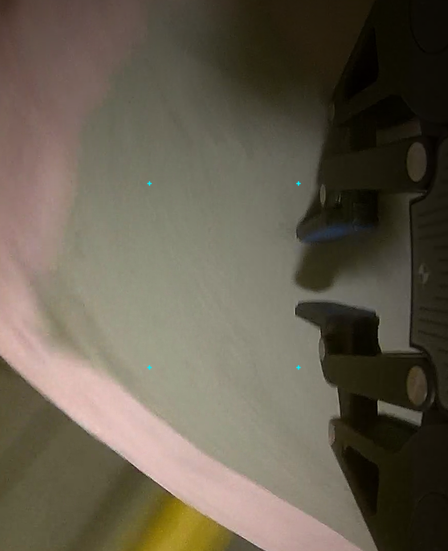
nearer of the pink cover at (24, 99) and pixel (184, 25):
pixel (184, 25)
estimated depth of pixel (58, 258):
26.7 cm
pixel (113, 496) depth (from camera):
110.7 cm
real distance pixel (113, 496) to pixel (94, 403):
92.9 cm
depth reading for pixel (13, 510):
91.3 cm
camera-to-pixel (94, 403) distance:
42.8 cm
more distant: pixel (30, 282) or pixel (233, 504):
pixel (233, 504)
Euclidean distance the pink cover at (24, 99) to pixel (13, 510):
124.8 cm
